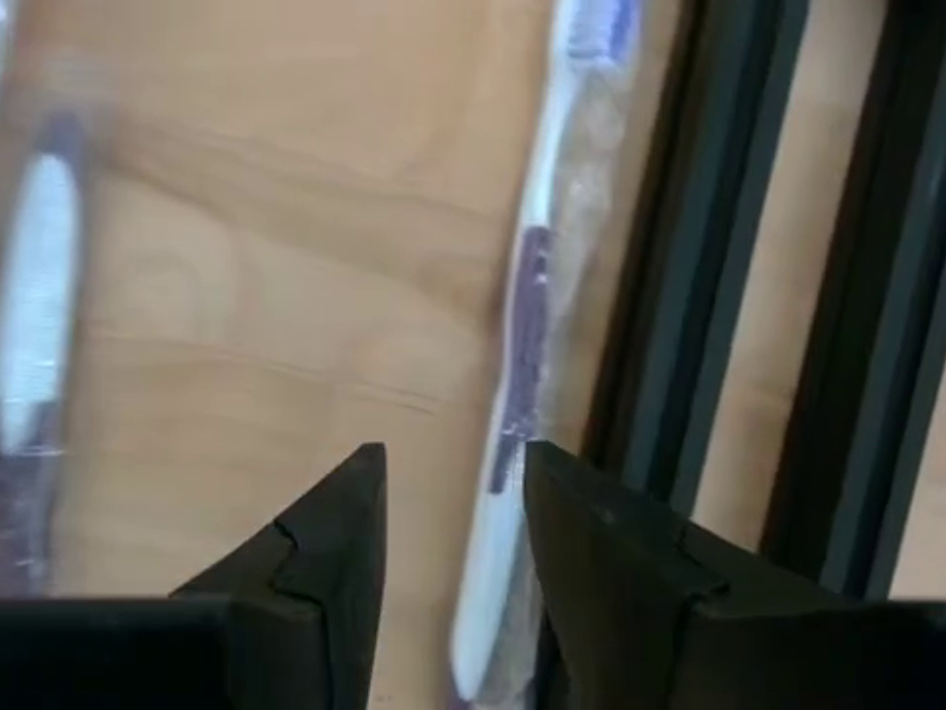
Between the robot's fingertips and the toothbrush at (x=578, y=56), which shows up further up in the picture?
The toothbrush at (x=578, y=56).
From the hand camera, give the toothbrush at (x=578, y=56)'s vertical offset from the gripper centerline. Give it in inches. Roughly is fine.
3 inches up.
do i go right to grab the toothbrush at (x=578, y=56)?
Yes.
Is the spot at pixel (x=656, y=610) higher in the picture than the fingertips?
No.
